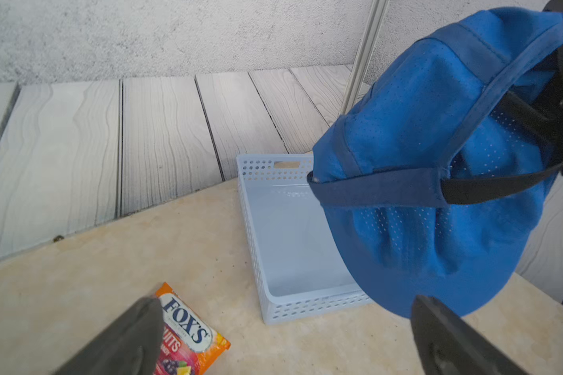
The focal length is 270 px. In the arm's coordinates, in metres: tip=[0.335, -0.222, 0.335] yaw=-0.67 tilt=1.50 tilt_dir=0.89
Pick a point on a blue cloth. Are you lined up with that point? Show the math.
Blue cloth: pixel (424, 132)
Where the gripper would land if it went straight down: below the picture
Error right in the picture ≈ 0.077 m
Error up in the picture ≈ 0.080 m
Picture right, in the arm's axes = (cos(yaw), sin(yaw)) = (cos(-0.67), sin(-0.67)) = (0.784, -0.621)
Picture up, in the arm's axes = (-sin(yaw), cos(yaw)) = (0.621, 0.784)
Move = error right · picture right + error up · picture up = 0.077 · (0.784, -0.621) + 0.080 · (0.621, 0.784) = (0.110, 0.015) m
New position = tip + move = (0.335, -0.222) + (0.110, 0.015) = (0.445, -0.207) m
Length of the move = √(0.110² + 0.015²) = 0.111 m
Lined up (within 0.02 m)? 0.111 ≥ 0.02, so no
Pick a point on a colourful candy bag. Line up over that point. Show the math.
Colourful candy bag: pixel (194, 344)
Where the gripper would land if it went straight down: below the picture
Error right in the picture ≈ -0.055 m
Error up in the picture ≈ 0.116 m
Picture right, in the arm's axes = (cos(yaw), sin(yaw)) = (cos(-0.67), sin(-0.67)) = (0.784, -0.621)
Picture up, in the arm's axes = (-sin(yaw), cos(yaw)) = (0.621, 0.784)
Move = error right · picture right + error up · picture up = -0.055 · (0.784, -0.621) + 0.116 · (0.621, 0.784) = (0.029, 0.125) m
New position = tip + move = (0.335, -0.222) + (0.029, 0.125) = (0.364, -0.097) m
Length of the move = √(0.029² + 0.125²) = 0.128 m
Already lined up (within 0.02 m)? 0.128 ≥ 0.02, so no
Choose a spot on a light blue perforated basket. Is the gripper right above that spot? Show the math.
Light blue perforated basket: pixel (305, 282)
Where the gripper would land if it went straight down: below the picture
Error right in the picture ≈ 0.104 m
Error up in the picture ≈ 0.231 m
Picture right, in the arm's axes = (cos(yaw), sin(yaw)) = (cos(-0.67), sin(-0.67)) = (0.784, -0.621)
Picture up, in the arm's axes = (-sin(yaw), cos(yaw)) = (0.621, 0.784)
Move = error right · picture right + error up · picture up = 0.104 · (0.784, -0.621) + 0.231 · (0.621, 0.784) = (0.225, 0.117) m
New position = tip + move = (0.335, -0.222) + (0.225, 0.117) = (0.560, -0.105) m
Length of the move = √(0.225² + 0.117²) = 0.254 m
Lined up (within 0.02 m)? 0.254 ≥ 0.02, so no
